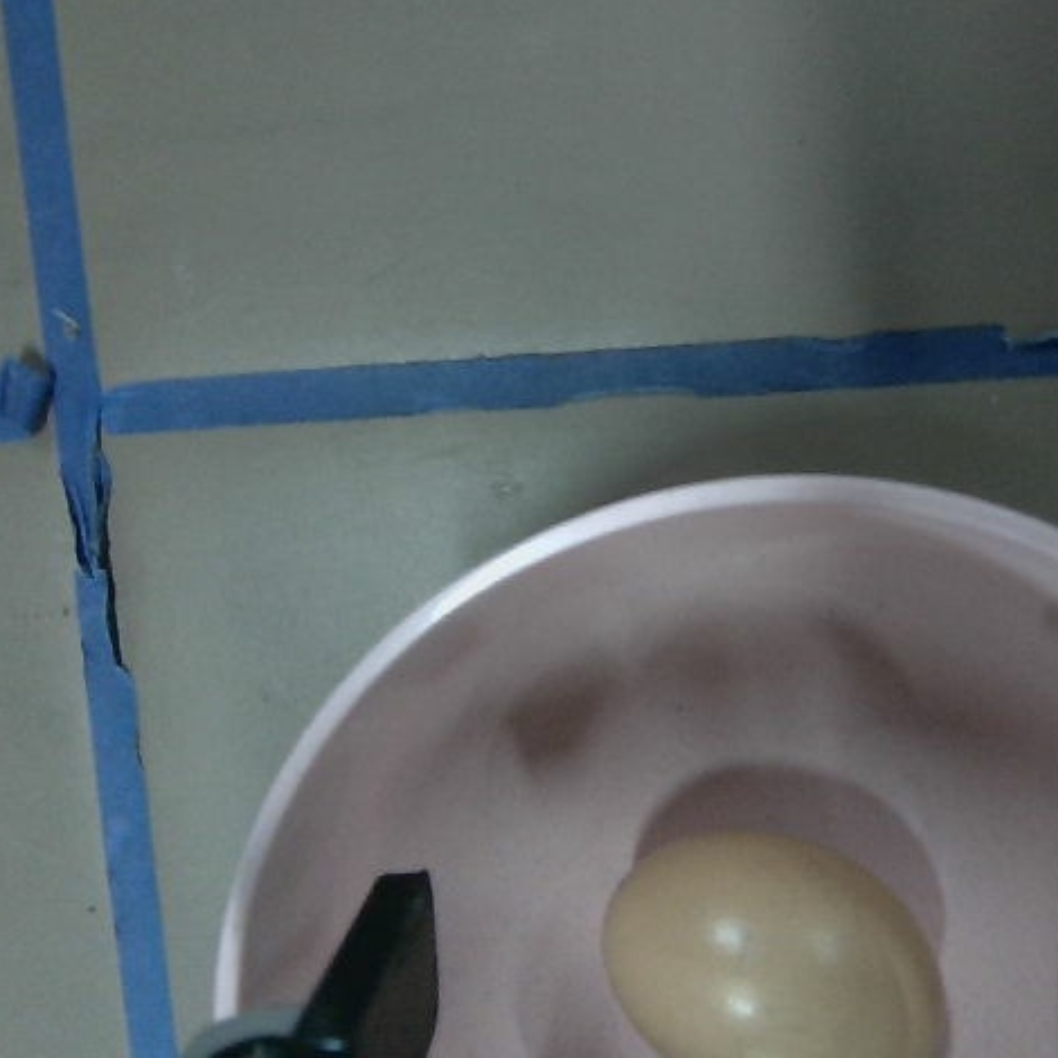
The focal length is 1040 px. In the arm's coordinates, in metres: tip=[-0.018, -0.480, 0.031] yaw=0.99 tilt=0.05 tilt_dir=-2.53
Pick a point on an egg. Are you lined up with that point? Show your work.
Egg: pixel (770, 957)
Where the gripper would land: (742, 871)
Gap right in the image: about 0.004 m
Gap up in the image: about -0.012 m
Image right, in the arm's axes = (cos(yaw), sin(yaw)) = (cos(0.99), sin(0.99)) = (0.549, 0.836)
Image up, in the arm's axes = (-sin(yaw), cos(yaw)) = (-0.836, 0.549)
Move = gap right * image right + gap up * image up = 0.004 * (0.549, 0.836) + (-0.012) * (-0.836, 0.549) = (0.012, -0.003) m
Goal = tip + move = (-0.018, -0.480) + (0.012, -0.003) = (-0.006, -0.483) m
Length of the move = sqrt(0.012^2 + (-0.003)^2) = 0.012 m
Lined up (within 0.02 m)? 0.012 < 0.02, so yes
